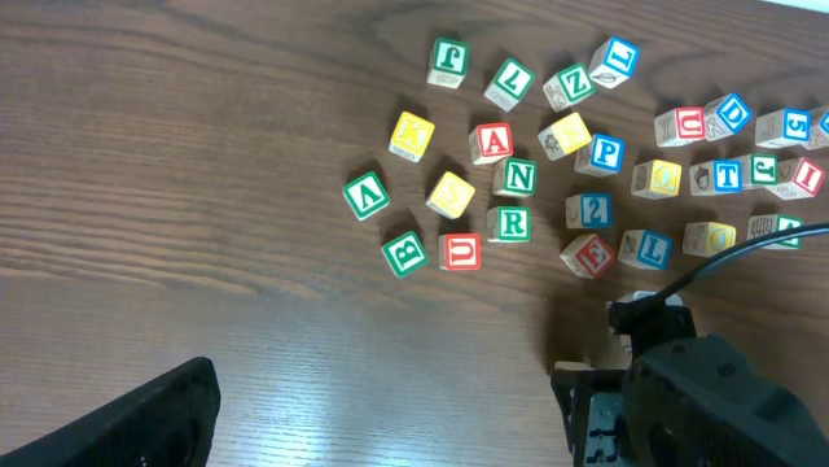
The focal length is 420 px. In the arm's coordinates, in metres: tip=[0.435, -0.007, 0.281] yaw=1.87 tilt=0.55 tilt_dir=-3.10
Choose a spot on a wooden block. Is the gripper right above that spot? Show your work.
Wooden block: at (450, 196)
Spot straight below the gripper: (366, 294)
Offset right in the picture: about 0.068 m
Offset up in the picture: about 0.086 m
Picture right, in the arm's axes = (cos(yaw), sin(yaw)) = (cos(1.87), sin(1.87)) = (-0.295, 0.956)
Picture up, in the arm's axes = (-sin(yaw), cos(yaw)) = (-0.956, -0.295)
Move = offset right * picture right + offset up * picture up = 0.068 * (-0.295, 0.956) + 0.086 * (-0.956, -0.295) = (-0.102, 0.040) m
Goal = tip + move = (0.435, -0.007) + (-0.102, 0.040) = (0.333, 0.033) m
Distance to move = sqrt((-0.102)^2 + 0.040^2) = 0.110 m
Lined up (within 0.02 m)? 0.110 >= 0.02, so no
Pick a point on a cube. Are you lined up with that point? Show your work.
Cube: at (614, 60)
Spot straight below the gripper: (366, 294)
Offset right in the picture: about 0.224 m
Offset up in the picture: about 0.217 m
Picture right, in the arm's axes = (cos(yaw), sin(yaw)) = (cos(1.87), sin(1.87)) = (-0.295, 0.956)
Picture up, in the arm's axes = (-sin(yaw), cos(yaw)) = (-0.956, -0.295)
Move = offset right * picture right + offset up * picture up = 0.224 * (-0.295, 0.956) + 0.217 * (-0.956, -0.295) = (-0.274, 0.150) m
Goal = tip + move = (0.435, -0.007) + (-0.274, 0.150) = (0.161, 0.143) m
Distance to move = sqrt((-0.274)^2 + 0.150^2) = 0.312 m
Lined up (within 0.02 m)? 0.312 >= 0.02, so no
